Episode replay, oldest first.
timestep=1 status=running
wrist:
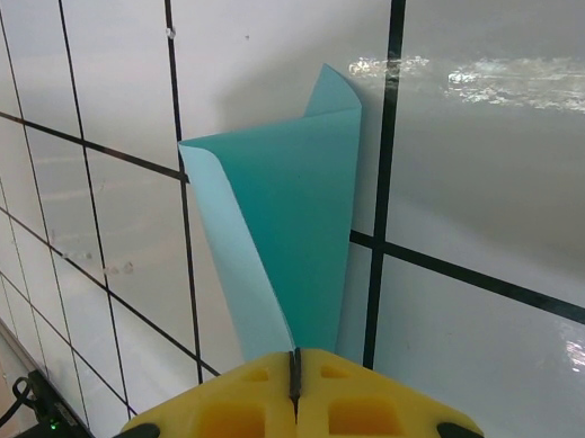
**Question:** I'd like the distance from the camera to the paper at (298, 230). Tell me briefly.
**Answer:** Roughly 15.4 centimetres.

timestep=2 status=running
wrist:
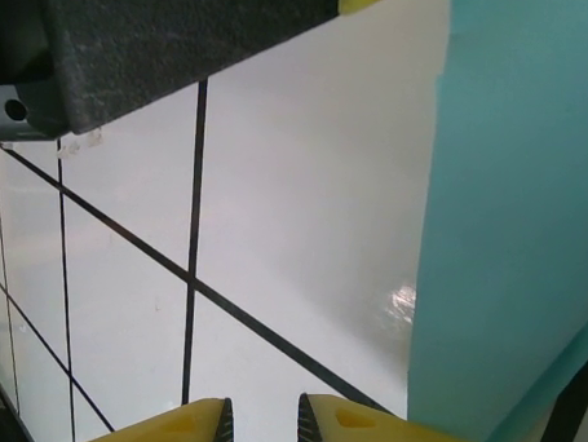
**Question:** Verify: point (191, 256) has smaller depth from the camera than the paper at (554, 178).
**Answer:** No

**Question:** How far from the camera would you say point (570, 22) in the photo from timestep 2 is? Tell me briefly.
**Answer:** Depth: 7.3 centimetres.

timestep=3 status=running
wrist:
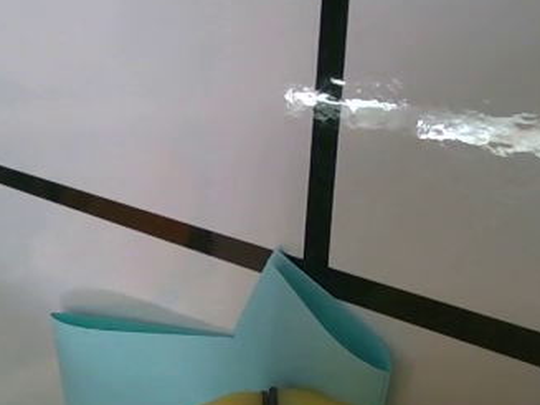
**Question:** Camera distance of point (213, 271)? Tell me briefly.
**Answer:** Estimated at 9.9 centimetres.

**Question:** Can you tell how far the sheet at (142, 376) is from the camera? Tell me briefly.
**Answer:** I'd estimate 11.0 centimetres.

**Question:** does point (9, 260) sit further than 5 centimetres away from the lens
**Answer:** Yes

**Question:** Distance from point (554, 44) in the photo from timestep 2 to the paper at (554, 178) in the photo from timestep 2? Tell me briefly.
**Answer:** I get 1.9 centimetres.

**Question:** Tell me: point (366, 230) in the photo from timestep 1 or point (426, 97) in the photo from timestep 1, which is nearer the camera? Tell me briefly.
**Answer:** That would be point (426, 97) in the photo from timestep 1.

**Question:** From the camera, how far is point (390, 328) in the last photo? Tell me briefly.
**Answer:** It's 8.2 centimetres away.

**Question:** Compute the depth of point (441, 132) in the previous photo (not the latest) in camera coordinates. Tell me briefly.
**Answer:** I'd estimate 8.8 centimetres.

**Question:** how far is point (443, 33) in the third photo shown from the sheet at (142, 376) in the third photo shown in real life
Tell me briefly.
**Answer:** Approximately 7.3 centimetres.

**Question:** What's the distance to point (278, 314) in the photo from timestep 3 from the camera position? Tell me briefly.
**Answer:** Its depth is about 9.2 centimetres.

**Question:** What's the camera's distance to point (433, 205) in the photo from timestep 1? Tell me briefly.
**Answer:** 11.7 centimetres or so.

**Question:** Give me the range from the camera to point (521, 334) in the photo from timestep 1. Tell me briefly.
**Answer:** Looks like 11.1 centimetres.

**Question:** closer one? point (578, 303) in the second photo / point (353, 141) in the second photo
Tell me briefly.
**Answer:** The closer one is point (578, 303) in the second photo.

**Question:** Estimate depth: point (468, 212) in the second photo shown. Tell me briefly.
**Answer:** Approximately 8.7 centimetres.

